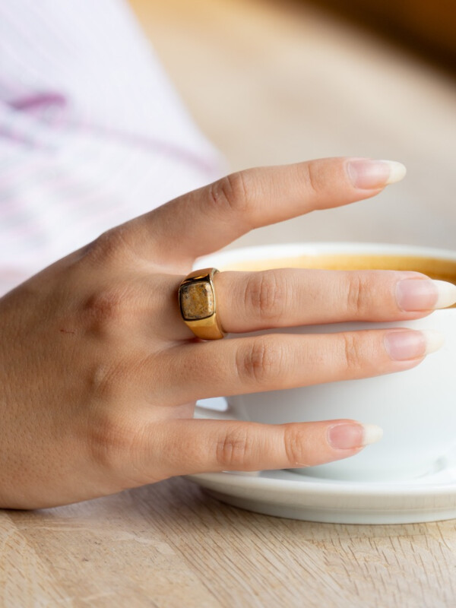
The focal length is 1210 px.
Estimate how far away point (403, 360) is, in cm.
36.0
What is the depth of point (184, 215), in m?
0.392
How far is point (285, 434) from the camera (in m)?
0.369
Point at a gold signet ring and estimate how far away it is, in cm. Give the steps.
Location: (200, 304)
Opposite edges: (194, 270), (207, 339)
Apparent size = sqrt((207 - 194)**2 + (339 - 270)**2) = 70 px
True size ~ 2.1 cm
Distance from the camera = focal length * true size / apparent size = 1210 * 2.1 / 70 = 36.3 cm
